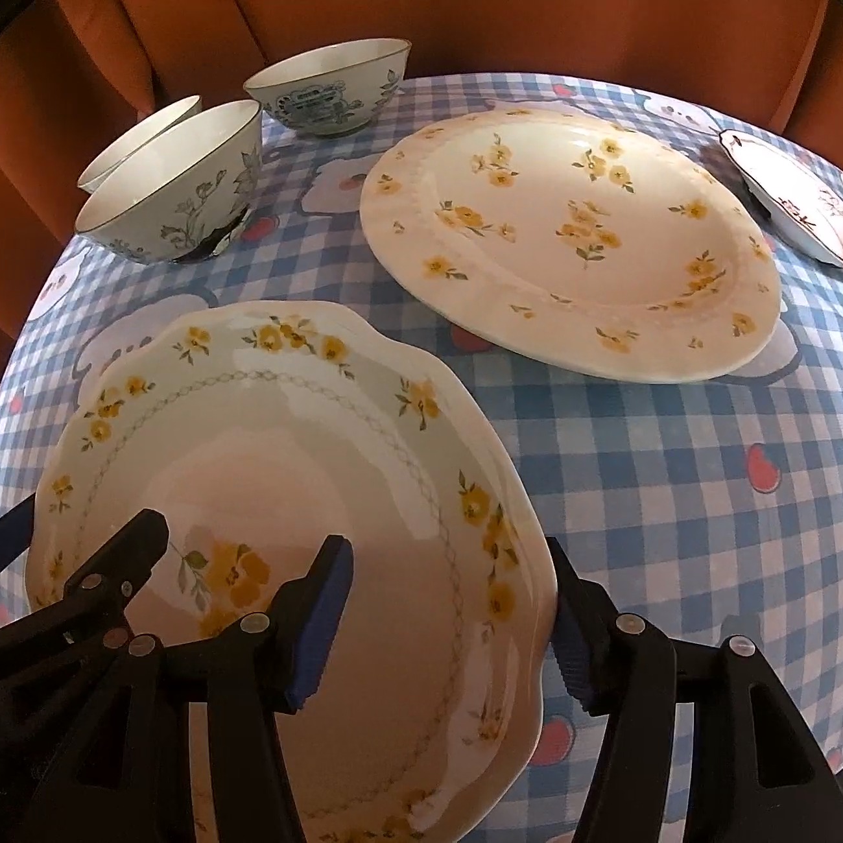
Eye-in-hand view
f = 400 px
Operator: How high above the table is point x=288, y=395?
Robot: about 1.8 centimetres
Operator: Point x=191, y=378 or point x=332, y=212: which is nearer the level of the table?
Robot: point x=332, y=212
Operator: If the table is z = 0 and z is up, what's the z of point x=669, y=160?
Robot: about 3.2 centimetres
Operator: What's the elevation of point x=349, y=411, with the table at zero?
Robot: about 1.9 centimetres
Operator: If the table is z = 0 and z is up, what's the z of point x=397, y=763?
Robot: about 1.5 centimetres
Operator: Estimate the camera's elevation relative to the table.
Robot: about 13.6 centimetres
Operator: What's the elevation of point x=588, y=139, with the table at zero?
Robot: about 2.6 centimetres
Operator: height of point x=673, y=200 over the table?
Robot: about 1.9 centimetres
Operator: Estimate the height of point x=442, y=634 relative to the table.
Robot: about 1.6 centimetres
